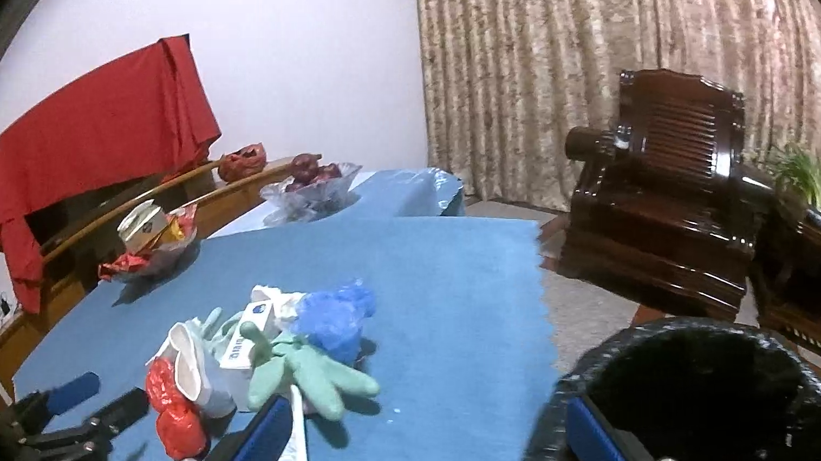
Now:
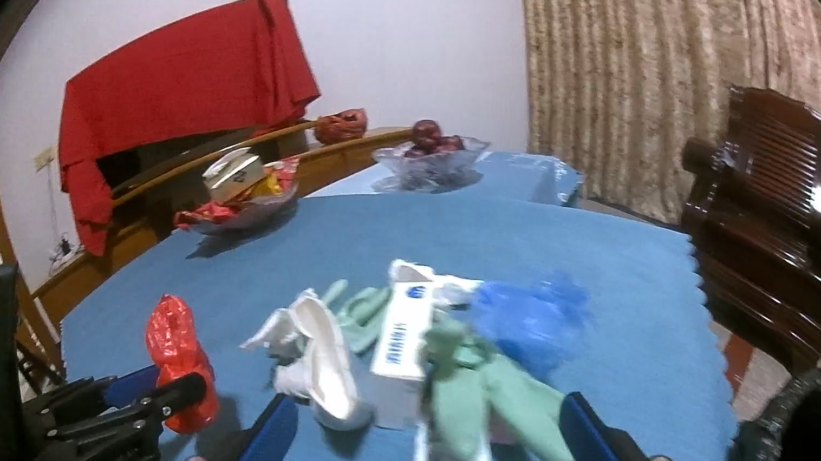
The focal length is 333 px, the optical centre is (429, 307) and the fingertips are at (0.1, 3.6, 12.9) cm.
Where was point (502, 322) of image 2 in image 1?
[313, 322]
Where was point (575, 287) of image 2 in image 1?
[363, 287]
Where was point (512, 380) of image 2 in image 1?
[310, 361]
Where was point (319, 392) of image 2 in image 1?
[183, 387]
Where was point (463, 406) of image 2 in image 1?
[266, 382]
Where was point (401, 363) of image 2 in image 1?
[238, 358]
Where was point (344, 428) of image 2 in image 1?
[215, 416]
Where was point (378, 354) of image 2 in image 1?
[225, 355]
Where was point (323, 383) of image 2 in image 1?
[186, 377]
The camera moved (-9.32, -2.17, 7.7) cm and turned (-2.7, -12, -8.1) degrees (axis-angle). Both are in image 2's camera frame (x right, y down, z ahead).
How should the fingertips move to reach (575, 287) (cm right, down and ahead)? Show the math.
In image 1: (363, 287)
Lens distortion: too large to triangulate
Depth by eye: about 20.4 cm
Right of the camera: about 9.6 cm
Down from the camera: about -1.3 cm
Offset = (right, down, depth) - fingertips = (9.6, -1.3, 20.4) - (0.1, 3.6, 12.9) = (9.5, -4.9, 7.5) cm
Between the fingers? no
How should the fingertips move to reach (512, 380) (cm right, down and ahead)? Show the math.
In image 1: (310, 361)
Lens distortion: too large to triangulate
Depth by eye: about 18.7 cm
Right of the camera: about 4.8 cm
Down from the camera: about 4.3 cm
Offset = (right, down, depth) - fingertips = (4.8, 4.3, 18.7) - (0.1, 3.6, 12.9) = (4.7, 0.7, 5.8) cm
Between the fingers? no
